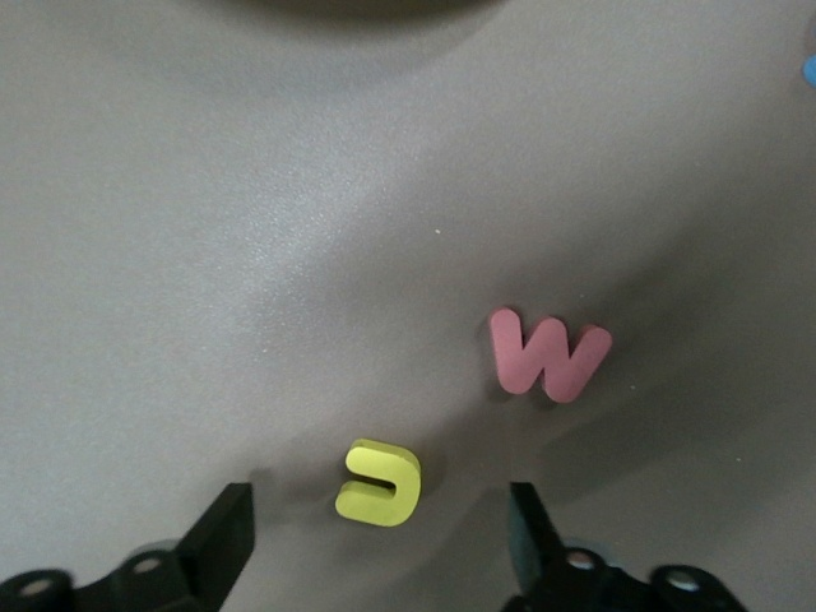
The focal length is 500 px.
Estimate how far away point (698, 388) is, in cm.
15.2
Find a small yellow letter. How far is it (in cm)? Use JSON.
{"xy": [364, 502], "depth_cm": 15.1}
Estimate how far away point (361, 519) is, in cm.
15.1
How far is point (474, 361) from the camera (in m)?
0.15
